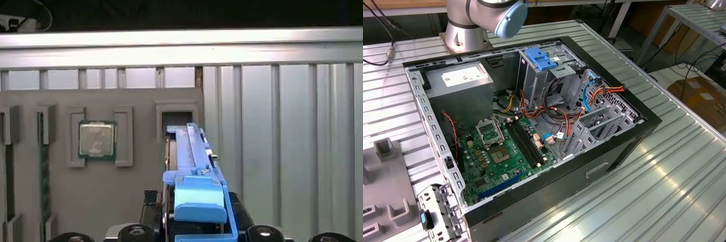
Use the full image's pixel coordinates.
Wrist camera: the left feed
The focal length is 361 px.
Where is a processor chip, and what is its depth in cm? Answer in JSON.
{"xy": [96, 140], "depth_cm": 34.9}
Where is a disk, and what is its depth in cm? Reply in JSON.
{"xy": [187, 158], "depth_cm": 17.6}
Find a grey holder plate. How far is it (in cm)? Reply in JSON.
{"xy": [64, 199], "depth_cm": 35.9}
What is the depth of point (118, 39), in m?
0.368
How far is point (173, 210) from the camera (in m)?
0.128
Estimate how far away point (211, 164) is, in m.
0.171
